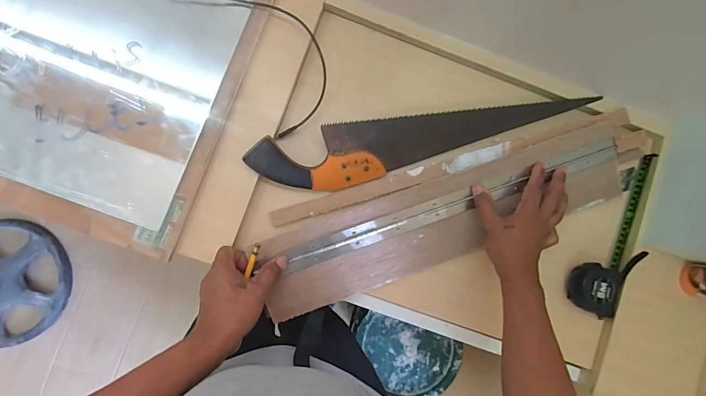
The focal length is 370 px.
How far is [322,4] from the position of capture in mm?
544

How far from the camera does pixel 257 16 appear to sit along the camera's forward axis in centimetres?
52.0

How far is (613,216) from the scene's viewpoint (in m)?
0.59

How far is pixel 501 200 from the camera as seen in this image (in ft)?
1.81

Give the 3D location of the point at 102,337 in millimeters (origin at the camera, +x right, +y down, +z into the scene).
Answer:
(-865, 482, 1279)

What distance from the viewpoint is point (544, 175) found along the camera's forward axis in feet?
1.76

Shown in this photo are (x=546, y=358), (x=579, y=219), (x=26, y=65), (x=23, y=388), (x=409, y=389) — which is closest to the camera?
(x=546, y=358)

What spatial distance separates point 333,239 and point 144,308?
1112 mm

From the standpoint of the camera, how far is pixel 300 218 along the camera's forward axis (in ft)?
1.74

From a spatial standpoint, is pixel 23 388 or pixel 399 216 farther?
pixel 23 388

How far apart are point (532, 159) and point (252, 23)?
1.452 feet

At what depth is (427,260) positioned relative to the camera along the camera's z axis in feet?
1.78

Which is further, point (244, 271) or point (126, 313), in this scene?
point (126, 313)

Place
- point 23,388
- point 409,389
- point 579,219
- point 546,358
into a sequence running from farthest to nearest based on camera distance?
point 23,388, point 409,389, point 579,219, point 546,358

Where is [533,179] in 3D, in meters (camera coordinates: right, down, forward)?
(0.254, -0.026, 0.522)

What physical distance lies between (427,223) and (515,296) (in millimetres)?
147

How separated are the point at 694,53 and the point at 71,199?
80.0 cm

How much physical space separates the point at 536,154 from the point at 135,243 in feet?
1.86

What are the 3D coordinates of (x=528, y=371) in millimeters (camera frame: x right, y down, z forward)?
(178, 176, 376)

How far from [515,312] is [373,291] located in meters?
0.19

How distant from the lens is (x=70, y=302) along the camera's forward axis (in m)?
1.27

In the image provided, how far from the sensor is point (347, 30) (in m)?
0.55

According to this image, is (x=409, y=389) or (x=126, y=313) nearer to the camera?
(x=409, y=389)
